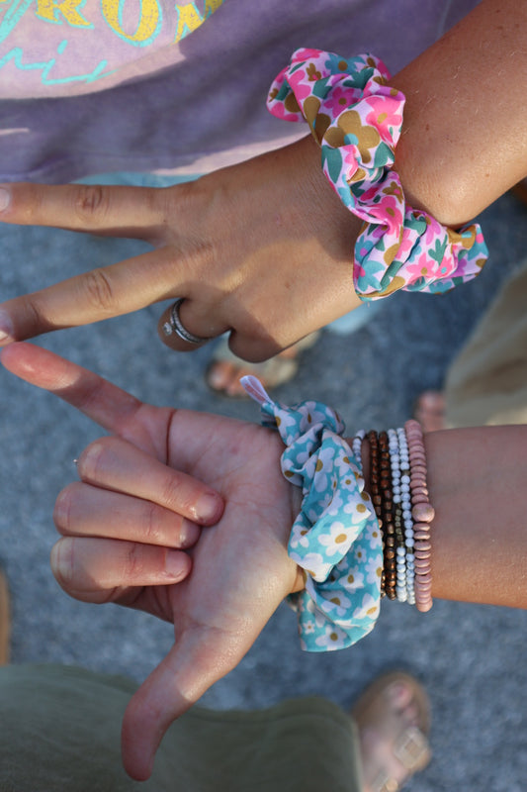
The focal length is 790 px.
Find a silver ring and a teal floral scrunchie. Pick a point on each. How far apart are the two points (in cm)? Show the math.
Silver ring: pixel (180, 326), depth ≈ 32.3 cm
Teal floral scrunchie: pixel (326, 525), depth ≈ 26.3 cm
Offset across the image ≈ 9.0 cm
Depth offset = 32.3 − 26.3 = 6.0 cm
Total distance = √(offset across the image² + depth offset²) = √(9.0² + 6.0²) = 10.8 cm
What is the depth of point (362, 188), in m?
0.27
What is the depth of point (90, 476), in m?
0.29
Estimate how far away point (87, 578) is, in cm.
28.4
